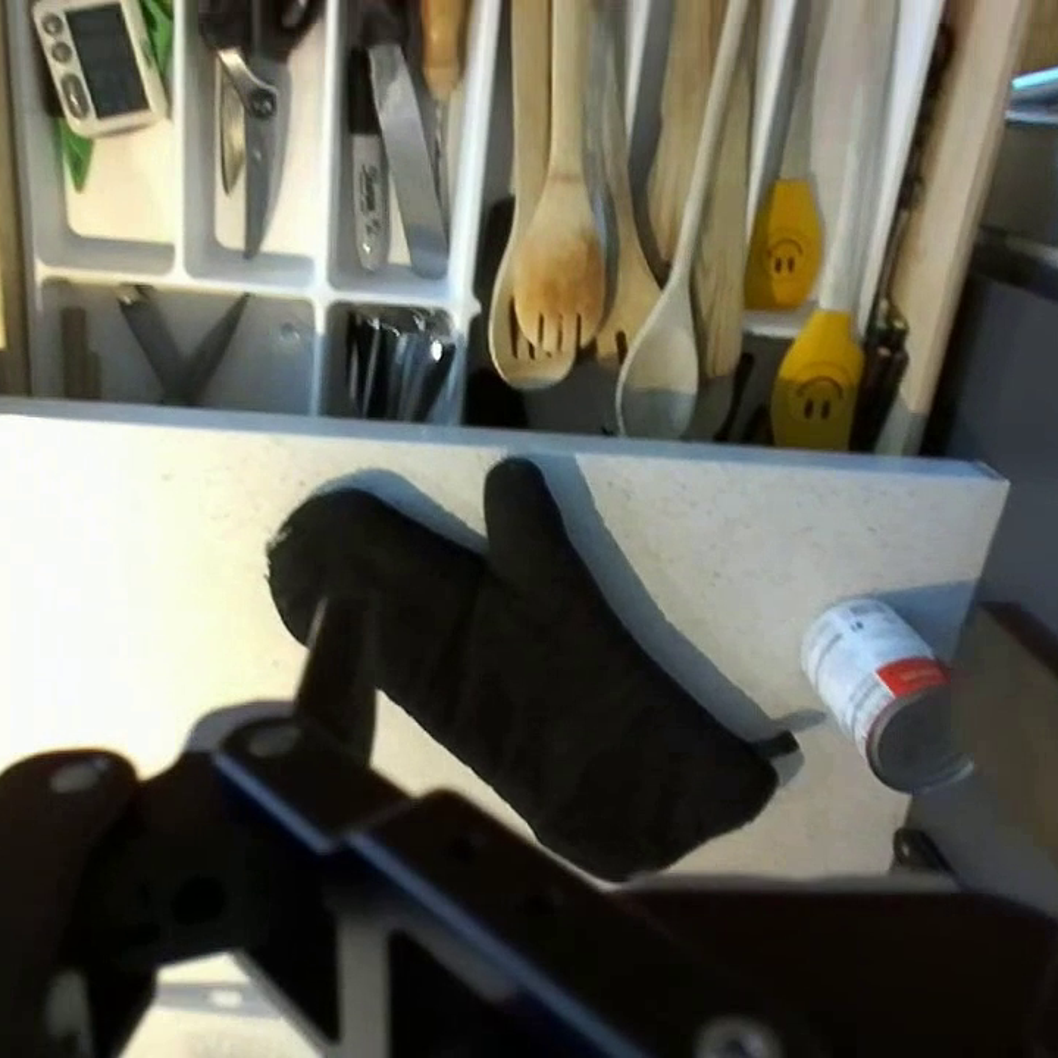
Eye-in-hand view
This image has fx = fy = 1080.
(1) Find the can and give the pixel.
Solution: x=876, y=692
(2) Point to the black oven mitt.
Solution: x=531, y=692
